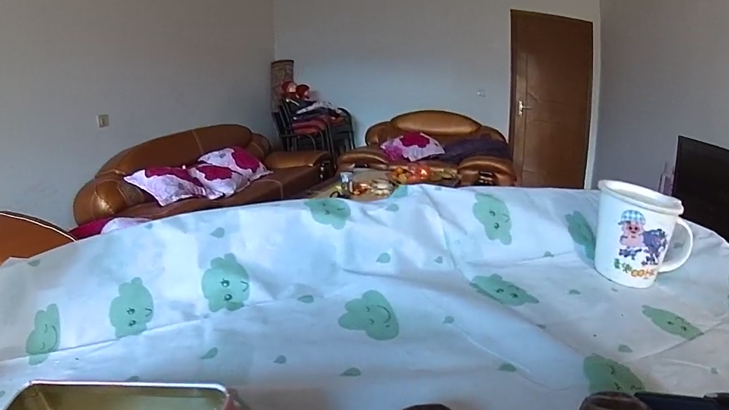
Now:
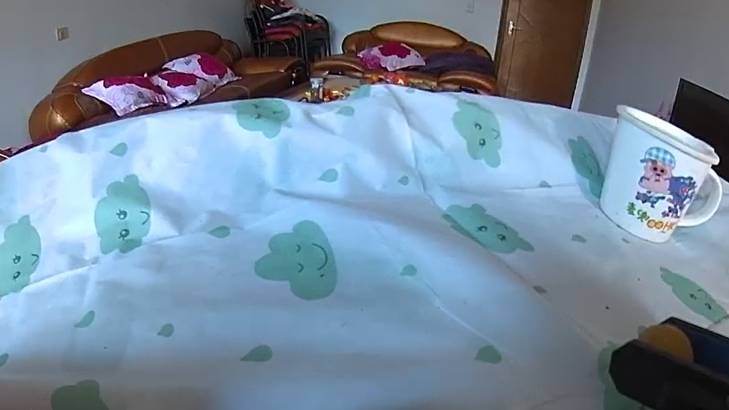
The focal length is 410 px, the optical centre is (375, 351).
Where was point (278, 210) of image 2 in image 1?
[349, 283]
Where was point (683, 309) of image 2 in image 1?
[660, 332]
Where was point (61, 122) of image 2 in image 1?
[105, 207]
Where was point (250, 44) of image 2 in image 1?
[279, 138]
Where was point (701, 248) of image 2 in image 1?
[681, 286]
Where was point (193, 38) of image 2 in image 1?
[225, 132]
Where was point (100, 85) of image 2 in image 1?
[141, 174]
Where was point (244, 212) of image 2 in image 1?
[323, 285]
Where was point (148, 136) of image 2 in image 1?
[241, 223]
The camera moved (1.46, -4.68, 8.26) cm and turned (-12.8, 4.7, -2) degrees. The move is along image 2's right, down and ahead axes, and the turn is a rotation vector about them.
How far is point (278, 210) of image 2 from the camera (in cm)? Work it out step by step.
In image 1: (349, 283)
Lens distortion: too large to triangulate
Depth ≈ 25.3 cm
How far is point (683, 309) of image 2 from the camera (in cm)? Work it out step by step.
In image 1: (660, 332)
Lens distortion: too large to triangulate
Depth ≈ 22.2 cm
